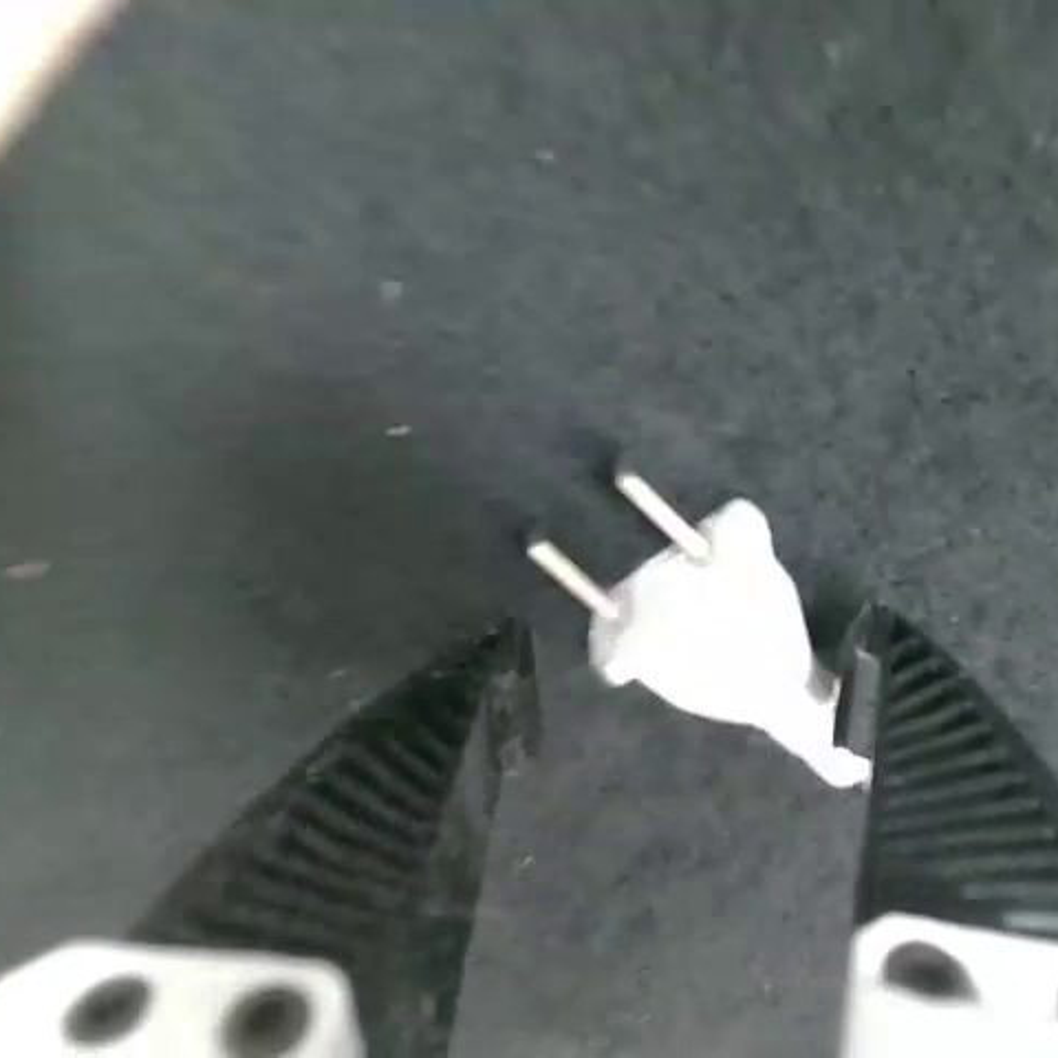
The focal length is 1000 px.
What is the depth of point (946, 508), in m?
0.12
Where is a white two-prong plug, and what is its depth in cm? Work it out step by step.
Position in the image: (702, 627)
Opposite edges: (644, 682), (796, 594)
Size in pixels = √((796 - 644)² + (682 - 594)²) = 176 px
Real size ≈ 2.2 cm
Distance = focal length · real size / size in pixels = 1000 · 2.2 / 176 = 12.5 cm
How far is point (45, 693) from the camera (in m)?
0.13
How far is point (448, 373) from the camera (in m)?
0.11
